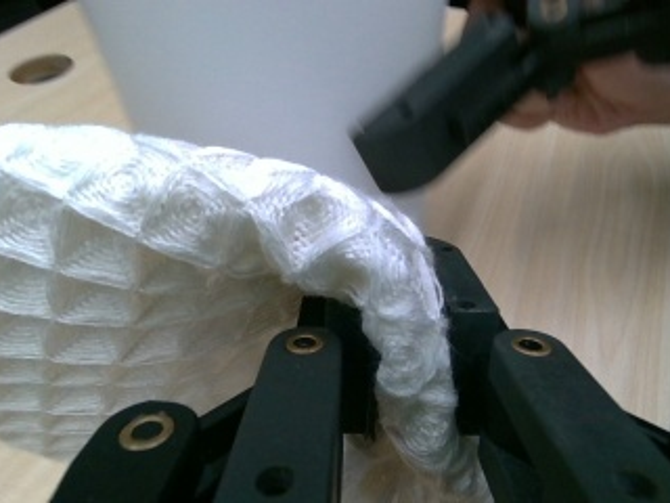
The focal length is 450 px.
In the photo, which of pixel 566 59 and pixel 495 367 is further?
pixel 566 59

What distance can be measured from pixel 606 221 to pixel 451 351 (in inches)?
8.88

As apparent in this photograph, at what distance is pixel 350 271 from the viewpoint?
0.073 m

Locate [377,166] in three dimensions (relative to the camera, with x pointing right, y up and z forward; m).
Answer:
(0.009, 0.018, 0.097)

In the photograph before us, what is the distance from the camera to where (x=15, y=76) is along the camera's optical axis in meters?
0.387

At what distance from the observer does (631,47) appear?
0.300 feet

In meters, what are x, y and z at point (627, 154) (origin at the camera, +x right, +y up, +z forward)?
(0.194, 0.065, 0.292)

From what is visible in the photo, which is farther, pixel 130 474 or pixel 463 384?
pixel 463 384

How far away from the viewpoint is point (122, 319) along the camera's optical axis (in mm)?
89

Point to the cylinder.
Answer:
[266,72]

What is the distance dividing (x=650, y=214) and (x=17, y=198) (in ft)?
0.977

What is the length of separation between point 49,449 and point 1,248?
0.062m

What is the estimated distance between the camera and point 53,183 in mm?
71

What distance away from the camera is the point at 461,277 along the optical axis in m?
0.091

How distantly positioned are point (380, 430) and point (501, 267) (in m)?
0.173

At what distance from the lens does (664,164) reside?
28.4 cm

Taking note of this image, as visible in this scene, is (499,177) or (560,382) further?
(499,177)

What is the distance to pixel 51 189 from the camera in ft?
0.233
